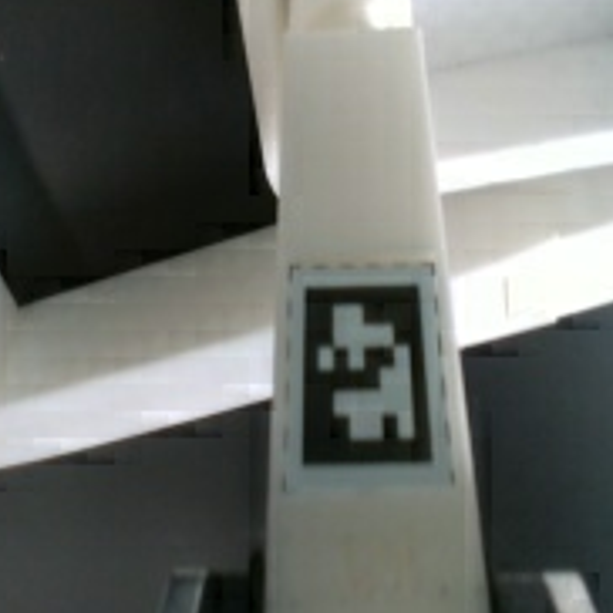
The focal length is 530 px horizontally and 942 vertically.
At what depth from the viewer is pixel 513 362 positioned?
22.7cm

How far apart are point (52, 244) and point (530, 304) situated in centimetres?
17.2

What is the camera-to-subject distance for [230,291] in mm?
192

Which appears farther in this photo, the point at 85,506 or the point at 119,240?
the point at 85,506

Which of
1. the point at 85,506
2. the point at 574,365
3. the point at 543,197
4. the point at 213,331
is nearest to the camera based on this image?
the point at 543,197

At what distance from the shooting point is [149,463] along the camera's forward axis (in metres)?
0.267

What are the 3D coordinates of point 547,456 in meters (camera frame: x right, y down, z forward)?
(0.118, 0.041, 0.254)

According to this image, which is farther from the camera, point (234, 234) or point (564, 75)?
point (234, 234)

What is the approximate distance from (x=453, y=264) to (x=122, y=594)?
0.246 metres

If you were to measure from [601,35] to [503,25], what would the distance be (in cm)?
3.0

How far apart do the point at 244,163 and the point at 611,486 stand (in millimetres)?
208

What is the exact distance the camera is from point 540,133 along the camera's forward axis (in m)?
0.152

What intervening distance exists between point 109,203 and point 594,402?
0.210 metres

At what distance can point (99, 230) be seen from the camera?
0.202 meters

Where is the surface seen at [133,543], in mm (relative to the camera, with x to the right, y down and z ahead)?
(-96, 74, 300)

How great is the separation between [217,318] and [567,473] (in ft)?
0.597

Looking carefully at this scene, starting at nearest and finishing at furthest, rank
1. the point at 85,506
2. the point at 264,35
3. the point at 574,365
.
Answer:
the point at 264,35, the point at 574,365, the point at 85,506

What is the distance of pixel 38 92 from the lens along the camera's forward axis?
178 mm

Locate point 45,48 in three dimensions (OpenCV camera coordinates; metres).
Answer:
(-0.081, -0.045, 0.172)

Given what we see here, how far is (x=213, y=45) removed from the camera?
6.62 inches

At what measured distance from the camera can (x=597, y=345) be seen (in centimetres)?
22.0

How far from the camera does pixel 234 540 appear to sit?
29.6 centimetres

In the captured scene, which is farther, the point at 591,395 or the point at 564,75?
the point at 591,395
